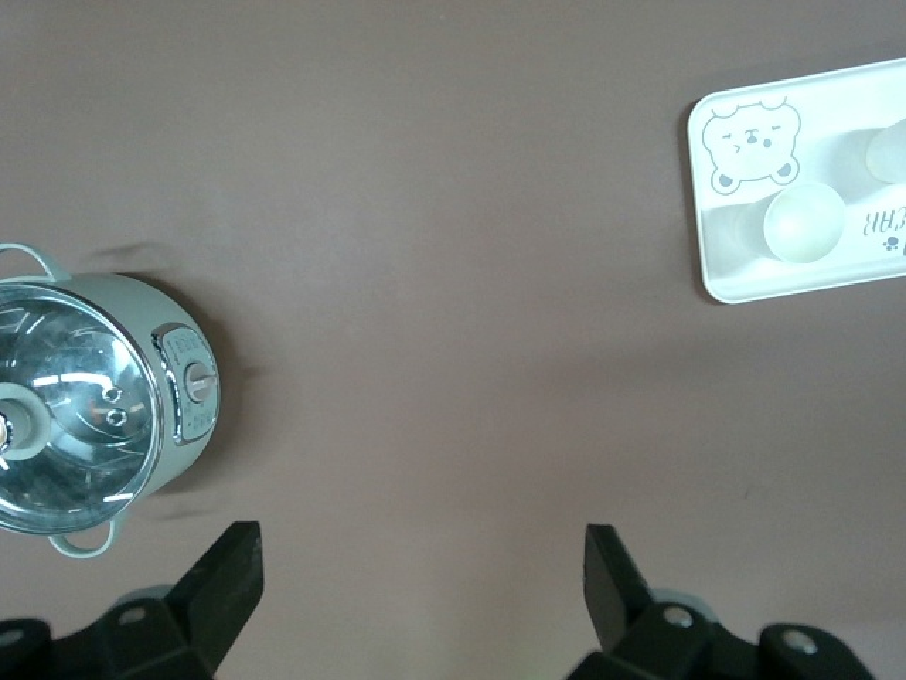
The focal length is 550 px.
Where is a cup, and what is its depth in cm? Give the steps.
Position in the image: (885, 156)
Edges: (885, 129), (885, 182)
Size in pixels = 182 - 129 = 53 px
Physical size: about 5.2 cm
Depth = focal length * physical size / size in pixels = 550 * 5.2 / 53 = 54.0 cm
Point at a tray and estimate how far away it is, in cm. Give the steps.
Position in the image: (803, 131)
Edges: (789, 79), (824, 288)
Size in pixels = sqrt((824 - 789)^2 + (288 - 79)^2) = 212 px
Physical size: about 22.4 cm
Depth = focal length * physical size / size in pixels = 550 * 22.4 / 212 = 58.1 cm
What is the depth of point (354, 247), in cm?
60.7
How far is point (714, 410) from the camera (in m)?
0.624
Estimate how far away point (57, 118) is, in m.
0.594
